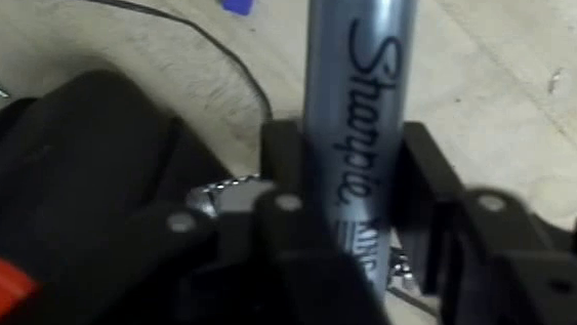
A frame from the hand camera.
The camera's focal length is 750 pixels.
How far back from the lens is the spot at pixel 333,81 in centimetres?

15.1

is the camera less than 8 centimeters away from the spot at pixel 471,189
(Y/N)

N.

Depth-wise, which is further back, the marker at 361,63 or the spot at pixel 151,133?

spot at pixel 151,133

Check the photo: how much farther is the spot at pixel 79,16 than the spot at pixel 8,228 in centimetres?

10.1

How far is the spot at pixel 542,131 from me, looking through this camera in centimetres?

39.1

